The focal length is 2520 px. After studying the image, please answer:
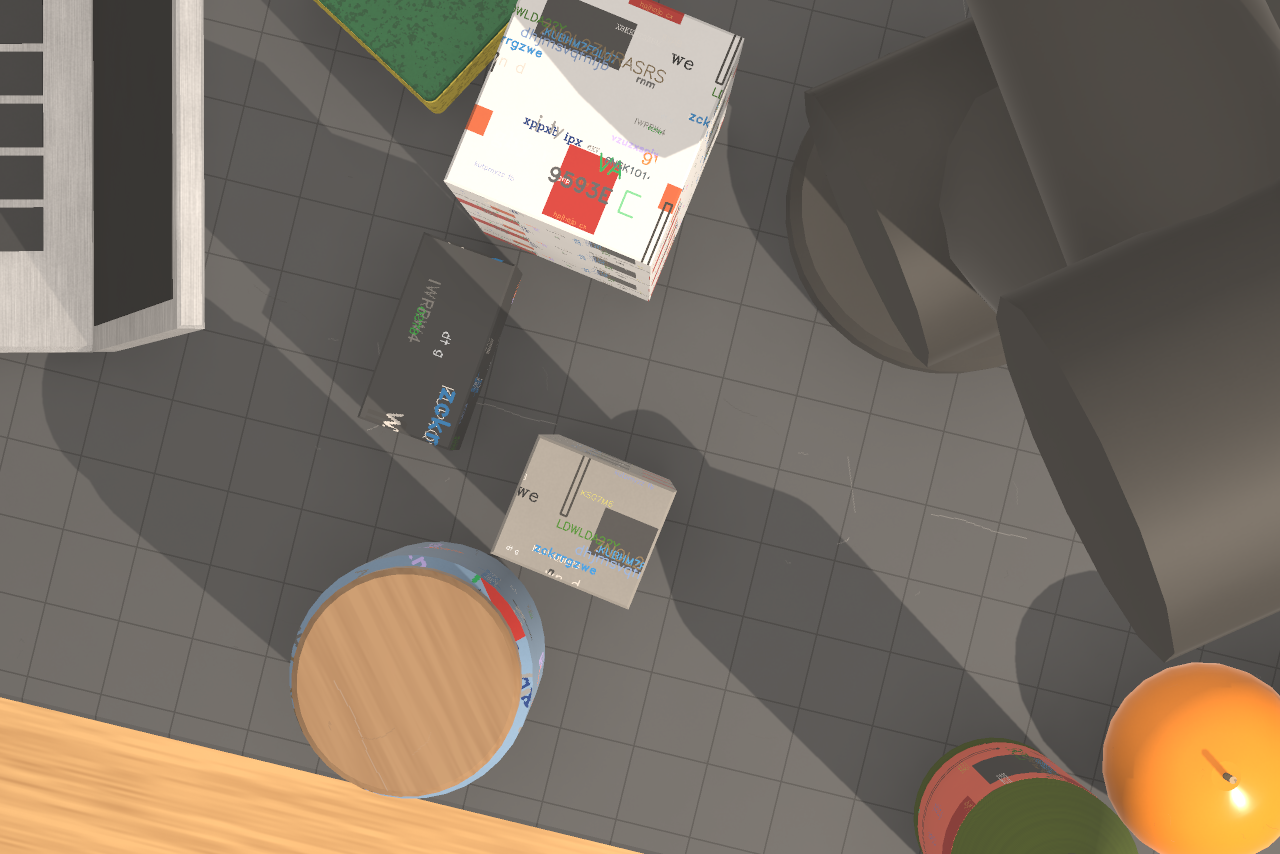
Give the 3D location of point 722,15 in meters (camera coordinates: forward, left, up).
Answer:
(0.935, -0.031, 0.153)

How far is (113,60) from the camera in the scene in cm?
86.0

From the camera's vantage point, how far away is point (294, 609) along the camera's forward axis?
93.5cm

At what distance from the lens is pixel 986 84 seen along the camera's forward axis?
0.724m

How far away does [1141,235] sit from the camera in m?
0.571

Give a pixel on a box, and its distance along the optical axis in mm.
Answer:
(584, 518), 747 mm

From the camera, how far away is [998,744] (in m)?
0.913

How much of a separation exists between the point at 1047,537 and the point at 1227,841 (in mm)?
130

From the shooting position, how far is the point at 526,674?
0.822 m

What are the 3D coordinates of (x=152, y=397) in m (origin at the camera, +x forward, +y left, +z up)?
(0.935, 0.181, 0.011)

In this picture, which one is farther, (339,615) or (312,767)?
(312,767)

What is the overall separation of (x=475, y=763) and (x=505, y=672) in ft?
0.100

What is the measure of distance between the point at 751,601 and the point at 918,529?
6.7cm

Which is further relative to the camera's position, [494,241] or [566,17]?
[494,241]

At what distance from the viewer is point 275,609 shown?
93.5cm

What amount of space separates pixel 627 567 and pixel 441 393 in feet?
0.526

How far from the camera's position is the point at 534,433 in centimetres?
93.5

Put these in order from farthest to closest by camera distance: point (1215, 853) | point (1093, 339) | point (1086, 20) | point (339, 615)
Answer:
1. point (1215, 853)
2. point (339, 615)
3. point (1086, 20)
4. point (1093, 339)
